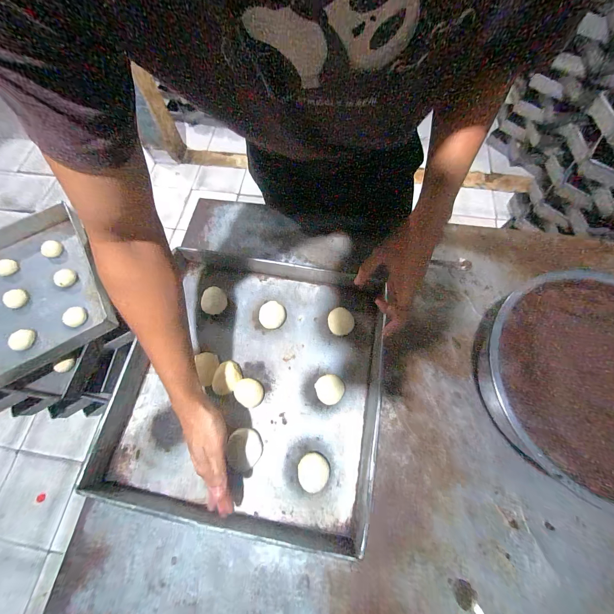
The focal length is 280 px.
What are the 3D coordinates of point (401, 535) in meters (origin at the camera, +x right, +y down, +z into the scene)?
(0.151, 0.365, 0.440)

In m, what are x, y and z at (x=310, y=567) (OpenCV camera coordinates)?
(0.005, 0.411, 0.435)

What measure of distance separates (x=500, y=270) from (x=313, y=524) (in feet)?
2.04

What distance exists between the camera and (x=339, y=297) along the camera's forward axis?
58.9 centimetres

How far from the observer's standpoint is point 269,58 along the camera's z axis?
0.52 meters

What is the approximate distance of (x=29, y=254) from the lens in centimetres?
83.7

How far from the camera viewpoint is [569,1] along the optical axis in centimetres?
37.3

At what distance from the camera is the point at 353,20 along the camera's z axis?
484mm

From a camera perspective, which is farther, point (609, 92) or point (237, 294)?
point (609, 92)

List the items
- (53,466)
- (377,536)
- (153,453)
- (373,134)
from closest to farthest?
(377,536) < (153,453) < (373,134) < (53,466)

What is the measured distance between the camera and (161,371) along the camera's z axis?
15.20 inches

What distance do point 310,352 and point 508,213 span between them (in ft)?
5.26

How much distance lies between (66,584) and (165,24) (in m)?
0.91

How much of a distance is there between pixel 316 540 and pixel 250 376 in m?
0.29

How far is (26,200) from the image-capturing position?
152.3 centimetres

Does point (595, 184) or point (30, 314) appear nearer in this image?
point (30, 314)

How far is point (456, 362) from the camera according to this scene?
1.767ft

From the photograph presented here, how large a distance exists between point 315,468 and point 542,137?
76.04 inches

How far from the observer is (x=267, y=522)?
0.46 meters

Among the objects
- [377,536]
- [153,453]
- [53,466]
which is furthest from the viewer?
[53,466]

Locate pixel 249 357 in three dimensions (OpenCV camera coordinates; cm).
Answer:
(-11.6, 10.2, 55.3)

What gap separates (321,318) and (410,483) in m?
0.33

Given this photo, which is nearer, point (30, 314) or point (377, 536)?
point (377, 536)
